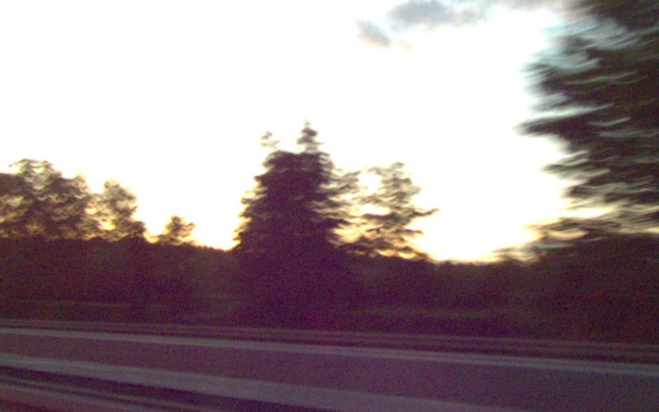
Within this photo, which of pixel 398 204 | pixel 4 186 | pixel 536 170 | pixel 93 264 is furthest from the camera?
pixel 4 186

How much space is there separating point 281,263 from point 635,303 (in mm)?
20292

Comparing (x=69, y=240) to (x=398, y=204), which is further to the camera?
(x=69, y=240)

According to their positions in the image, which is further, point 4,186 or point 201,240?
point 201,240

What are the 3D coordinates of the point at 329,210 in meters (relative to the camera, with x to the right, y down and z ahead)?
(-0.07, 0.30, 45.64)

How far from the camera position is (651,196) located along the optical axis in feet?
66.4

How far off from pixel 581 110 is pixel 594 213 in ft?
12.0

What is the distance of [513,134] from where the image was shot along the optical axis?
22.4 meters

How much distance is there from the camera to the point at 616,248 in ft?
69.9

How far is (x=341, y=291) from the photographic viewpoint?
122 ft

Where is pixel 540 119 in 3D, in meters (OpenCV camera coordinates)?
(5.42, -2.15, 21.05)

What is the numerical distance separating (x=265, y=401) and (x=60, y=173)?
48.4m

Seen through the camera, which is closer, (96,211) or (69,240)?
(69,240)

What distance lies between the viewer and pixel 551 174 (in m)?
24.0

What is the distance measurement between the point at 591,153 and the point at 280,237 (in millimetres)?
18683

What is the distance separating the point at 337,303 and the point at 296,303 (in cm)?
239

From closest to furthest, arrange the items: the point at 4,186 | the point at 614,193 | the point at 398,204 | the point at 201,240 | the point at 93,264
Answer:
the point at 614,193, the point at 398,204, the point at 93,264, the point at 4,186, the point at 201,240

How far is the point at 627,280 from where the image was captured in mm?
21060

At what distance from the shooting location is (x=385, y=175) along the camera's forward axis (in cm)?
4989

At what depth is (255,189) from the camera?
40649 millimetres

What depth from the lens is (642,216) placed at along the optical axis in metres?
23.0

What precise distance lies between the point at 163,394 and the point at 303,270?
2512cm

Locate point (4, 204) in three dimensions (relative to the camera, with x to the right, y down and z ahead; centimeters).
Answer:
(-2301, -16, 5429)
